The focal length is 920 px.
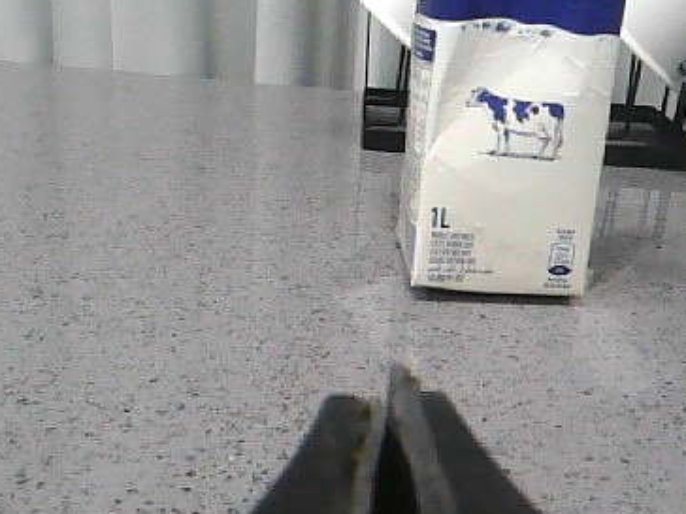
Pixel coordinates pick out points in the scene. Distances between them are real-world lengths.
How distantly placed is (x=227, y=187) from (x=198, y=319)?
0.163 m

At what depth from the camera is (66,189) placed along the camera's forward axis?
49.1 centimetres

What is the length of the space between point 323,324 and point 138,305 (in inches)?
2.88

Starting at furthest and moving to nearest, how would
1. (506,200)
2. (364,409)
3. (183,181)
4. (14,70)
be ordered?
1. (14,70)
2. (183,181)
3. (506,200)
4. (364,409)

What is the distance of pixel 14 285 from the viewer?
1.244ft

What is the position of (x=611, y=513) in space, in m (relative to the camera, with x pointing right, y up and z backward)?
(0.075, -0.072, -0.258)

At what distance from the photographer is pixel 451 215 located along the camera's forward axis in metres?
0.367

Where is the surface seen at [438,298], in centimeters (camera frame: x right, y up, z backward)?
(4.0, -1.7, -38.5)

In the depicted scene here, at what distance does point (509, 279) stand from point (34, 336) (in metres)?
0.184

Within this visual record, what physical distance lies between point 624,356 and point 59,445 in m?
0.202

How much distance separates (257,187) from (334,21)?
30.3 cm

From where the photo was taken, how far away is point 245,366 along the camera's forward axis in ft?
1.069

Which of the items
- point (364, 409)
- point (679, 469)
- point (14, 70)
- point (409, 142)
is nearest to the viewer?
point (364, 409)

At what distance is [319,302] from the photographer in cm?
37.8

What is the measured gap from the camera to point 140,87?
2.383 ft

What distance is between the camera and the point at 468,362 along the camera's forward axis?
33.5 cm

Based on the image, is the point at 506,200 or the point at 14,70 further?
the point at 14,70

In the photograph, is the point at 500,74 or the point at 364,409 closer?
the point at 364,409

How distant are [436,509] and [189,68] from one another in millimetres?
729

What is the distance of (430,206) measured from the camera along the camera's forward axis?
0.366m

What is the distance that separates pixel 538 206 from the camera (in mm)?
365

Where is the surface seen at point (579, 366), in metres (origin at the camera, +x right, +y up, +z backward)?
(0.087, -0.040, -0.337)
